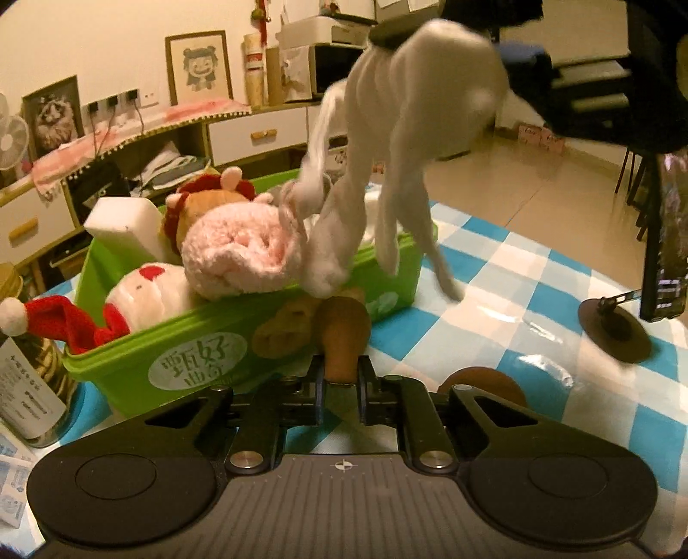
### ok so the pink plush at pixel (237, 254) and the lion toy at pixel (207, 202), which one is further away from the camera in this shot
Answer in a sentence.
I think the lion toy.

### Judging by depth only, is the white sponge block at pixel (121, 224) nearer to the viewer than the Santa doll at pixel (142, 293)?
no

### camera distance: the green bin at pixel (129, 357) less than the phone stand at pixel (615, 327)?
yes

### Need depth of point (367, 25) from the camera. Measure in cm. Tell me briefly.
Looks like 117.1 cm.

### Camera distance of point (179, 273)? Measure in cm. Tell me briefly.
16.4 cm, roughly.

### From where the camera stands, is point (406, 304) or point (192, 155) closer? Tell me briefly.
Point (406, 304), I think.

